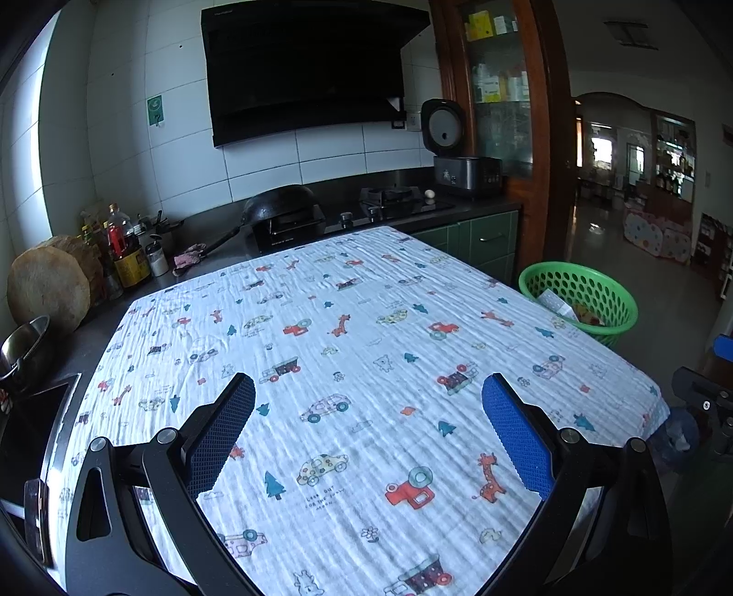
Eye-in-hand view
Input: Who's farther from the camera here, the spot at column 417, row 496 or the spot at column 423, row 459?
a: the spot at column 417, row 496 b: the spot at column 423, row 459
Output: b
Input: which one closer to camera, the spot at column 444, row 311 or the spot at column 450, row 175?
a: the spot at column 444, row 311 b: the spot at column 450, row 175
Output: a
Input: Is the spot at column 481, row 305 less than 0.64 m out from the lens?
a: No b: Yes
Output: b
Input: Assess if the spot at column 597, row 363 is at a larger distance from the camera than the spot at column 481, row 277.
a: No b: Yes
Output: a
